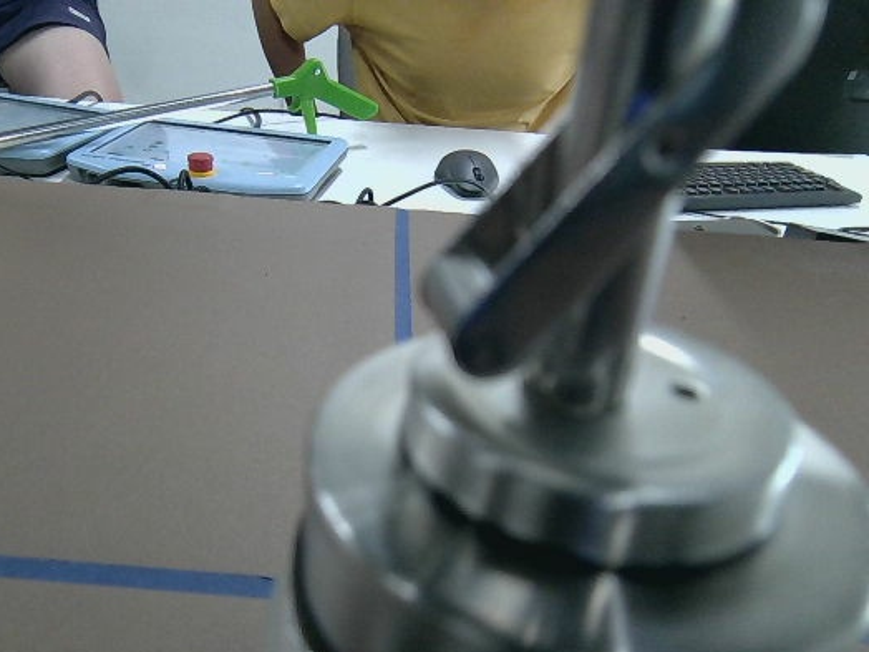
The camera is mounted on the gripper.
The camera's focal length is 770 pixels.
In image terms, the vertical direction the yellow shirt at pixel (x=440, y=62) must move to reach the tablet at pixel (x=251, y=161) is down.
For the mouse to get to the dark monitor, it must be dragged across the image to the right.
the depth move for the dark monitor to reach the yellow shirt at pixel (x=440, y=62), relative to the camera, is farther
The horizontal direction the dark monitor must move in the image to reach the yellow shirt at pixel (x=440, y=62) is left.
If the dark monitor were picked up and set down at the tablet, it would have traveled across the image to the left.
The mouse is the target; the vertical direction the yellow shirt at pixel (x=440, y=62) needs to travel in the image is down.
